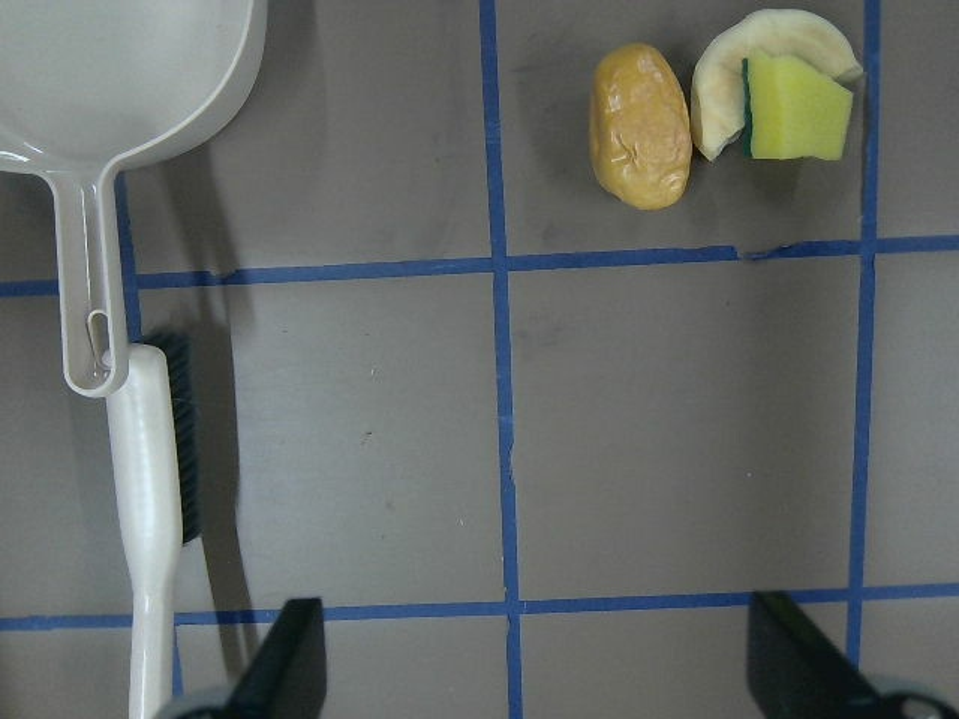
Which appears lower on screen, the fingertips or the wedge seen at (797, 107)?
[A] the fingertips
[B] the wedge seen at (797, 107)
[A]
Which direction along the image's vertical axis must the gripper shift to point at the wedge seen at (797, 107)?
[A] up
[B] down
[A]
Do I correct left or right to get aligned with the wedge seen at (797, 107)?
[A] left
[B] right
[B]
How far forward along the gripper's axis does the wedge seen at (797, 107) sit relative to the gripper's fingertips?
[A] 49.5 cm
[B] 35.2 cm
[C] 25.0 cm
[C]
